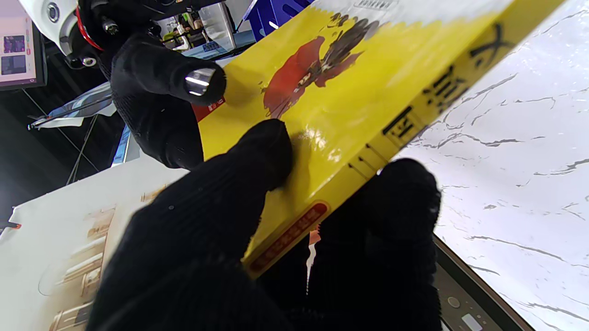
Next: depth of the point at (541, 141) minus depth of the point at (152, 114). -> 1.5 in.
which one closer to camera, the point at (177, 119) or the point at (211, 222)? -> The point at (211, 222).
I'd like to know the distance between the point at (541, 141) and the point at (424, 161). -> 5.8 in.
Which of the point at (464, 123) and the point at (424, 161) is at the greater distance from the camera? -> The point at (424, 161).
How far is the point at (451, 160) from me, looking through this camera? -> 12.1 in.
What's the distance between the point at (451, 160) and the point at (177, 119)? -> 12.2 in.
